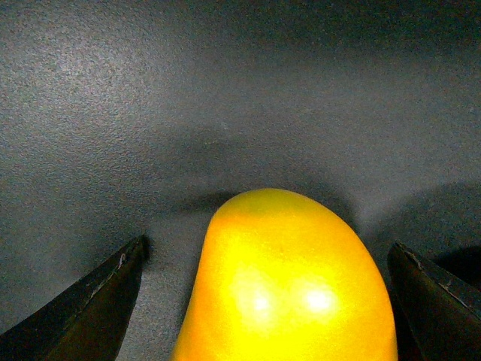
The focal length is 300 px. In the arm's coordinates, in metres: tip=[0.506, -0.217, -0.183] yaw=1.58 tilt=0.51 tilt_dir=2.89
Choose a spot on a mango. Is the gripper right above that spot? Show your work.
Mango: pixel (285, 294)
Where the gripper would land: (264, 251)
Offset right in the picture ≈ -0.003 m
Offset up in the picture ≈ 0.000 m
Picture right, in the arm's axes = (cos(yaw), sin(yaw)) = (cos(1.58), sin(1.58)) = (-0.009, 1.000)
Picture up, in the arm's axes = (-sin(yaw), cos(yaw)) = (-1.000, -0.009)
Move = offset right * picture right + offset up * picture up = -0.003 * (-0.009, 1.000) + 0.000 * (-1.000, -0.009) = (0.000, -0.003) m
Target = tip + move = (0.506, -0.217) + (0.000, -0.003) = (0.506, -0.220) m
Length of the move = sqrt(0.000^2 + (-0.003)^2) = 0.003 m
Lined up (within 0.02 m)? 0.003 < 0.02, so yes
